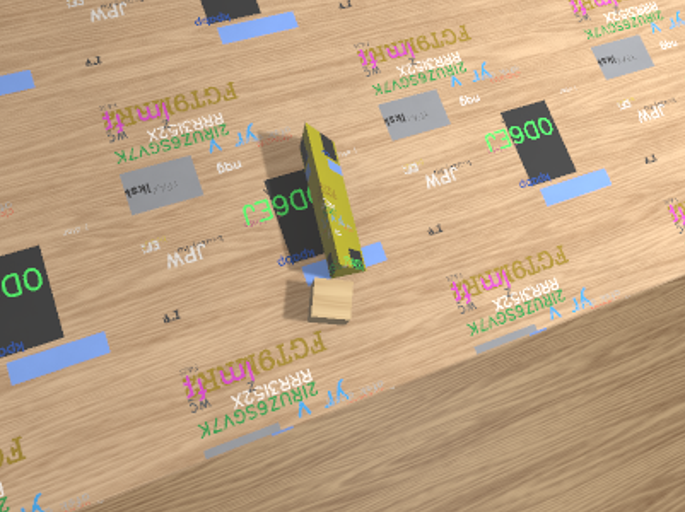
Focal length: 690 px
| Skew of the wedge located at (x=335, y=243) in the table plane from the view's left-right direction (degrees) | 76 |
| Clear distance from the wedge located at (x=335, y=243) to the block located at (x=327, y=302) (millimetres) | 7 |
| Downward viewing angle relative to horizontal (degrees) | 74 |
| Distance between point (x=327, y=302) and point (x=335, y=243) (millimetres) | 53 |
